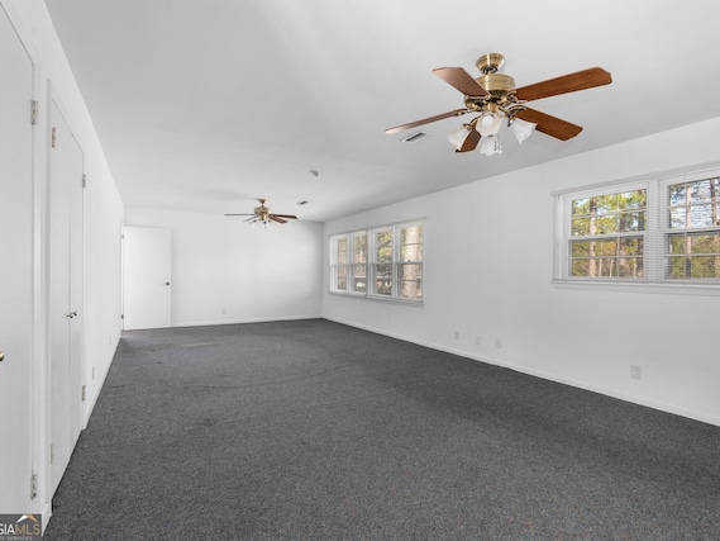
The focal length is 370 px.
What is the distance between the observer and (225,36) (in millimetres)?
2060

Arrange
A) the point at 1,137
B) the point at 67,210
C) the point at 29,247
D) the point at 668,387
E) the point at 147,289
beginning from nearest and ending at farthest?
the point at 1,137, the point at 29,247, the point at 67,210, the point at 668,387, the point at 147,289

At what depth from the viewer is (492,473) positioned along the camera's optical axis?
2.27 metres

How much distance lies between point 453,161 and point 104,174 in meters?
3.90

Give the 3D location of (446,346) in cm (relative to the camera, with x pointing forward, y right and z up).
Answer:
(562, 130, -114)

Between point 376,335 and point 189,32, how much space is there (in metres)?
5.72

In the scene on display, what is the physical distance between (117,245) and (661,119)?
687 centimetres

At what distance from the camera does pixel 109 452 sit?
2511 mm

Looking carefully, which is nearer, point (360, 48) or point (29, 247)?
point (29, 247)

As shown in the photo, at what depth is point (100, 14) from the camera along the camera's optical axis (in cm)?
190

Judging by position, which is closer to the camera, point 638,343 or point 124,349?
point 638,343

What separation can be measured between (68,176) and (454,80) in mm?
2325

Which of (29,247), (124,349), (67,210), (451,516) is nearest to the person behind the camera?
(29,247)

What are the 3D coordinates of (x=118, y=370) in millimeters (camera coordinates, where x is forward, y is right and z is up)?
(4495, -2873, -1188)

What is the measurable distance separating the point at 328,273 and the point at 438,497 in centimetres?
744

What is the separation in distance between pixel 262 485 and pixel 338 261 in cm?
701

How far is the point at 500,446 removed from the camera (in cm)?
261

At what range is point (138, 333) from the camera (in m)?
6.98

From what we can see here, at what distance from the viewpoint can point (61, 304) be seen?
2.14 metres

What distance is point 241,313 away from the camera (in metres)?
8.55

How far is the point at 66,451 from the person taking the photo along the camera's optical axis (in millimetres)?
2278

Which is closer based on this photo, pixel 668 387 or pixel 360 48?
pixel 360 48

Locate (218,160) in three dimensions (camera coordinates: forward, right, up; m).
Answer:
(4.31, -1.62, 1.26)
